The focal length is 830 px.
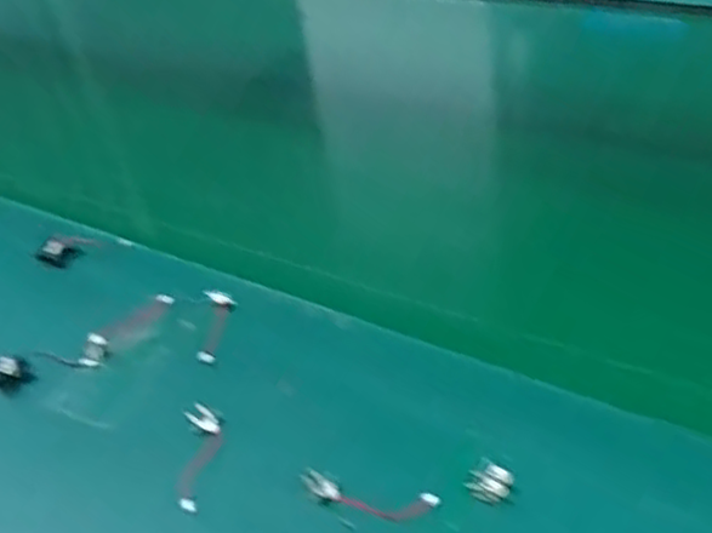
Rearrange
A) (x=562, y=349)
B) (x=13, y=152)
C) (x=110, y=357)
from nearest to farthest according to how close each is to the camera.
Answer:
(x=110, y=357) → (x=562, y=349) → (x=13, y=152)

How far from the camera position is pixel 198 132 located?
1.91m

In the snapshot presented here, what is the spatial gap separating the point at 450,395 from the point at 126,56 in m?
1.51

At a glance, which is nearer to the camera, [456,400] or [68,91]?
[456,400]

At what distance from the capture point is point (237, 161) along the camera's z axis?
77.65 inches

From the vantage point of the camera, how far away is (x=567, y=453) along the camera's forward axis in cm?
39.1

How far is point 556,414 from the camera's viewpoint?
40.5cm

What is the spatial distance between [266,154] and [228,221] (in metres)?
0.19

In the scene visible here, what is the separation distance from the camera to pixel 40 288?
64.9cm

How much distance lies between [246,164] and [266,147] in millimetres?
65

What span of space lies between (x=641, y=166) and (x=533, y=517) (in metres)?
0.81

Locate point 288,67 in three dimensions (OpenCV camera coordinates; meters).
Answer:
(-0.159, -0.469, 1.940)

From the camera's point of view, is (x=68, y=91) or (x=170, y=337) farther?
(x=68, y=91)

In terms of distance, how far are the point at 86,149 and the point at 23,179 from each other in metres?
0.16

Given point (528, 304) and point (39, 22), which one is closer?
point (528, 304)

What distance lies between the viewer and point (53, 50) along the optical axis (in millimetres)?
1714

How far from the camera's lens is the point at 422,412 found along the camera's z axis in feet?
1.42

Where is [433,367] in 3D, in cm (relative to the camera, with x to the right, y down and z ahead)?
(4.3, 5.5, 45.3)

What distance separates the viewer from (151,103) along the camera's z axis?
1819mm

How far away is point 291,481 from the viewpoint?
409mm

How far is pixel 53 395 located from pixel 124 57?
4.583ft

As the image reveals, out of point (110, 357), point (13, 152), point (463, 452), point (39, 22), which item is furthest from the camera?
point (13, 152)

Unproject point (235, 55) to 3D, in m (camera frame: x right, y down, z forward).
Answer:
(-0.270, -0.475, 1.854)
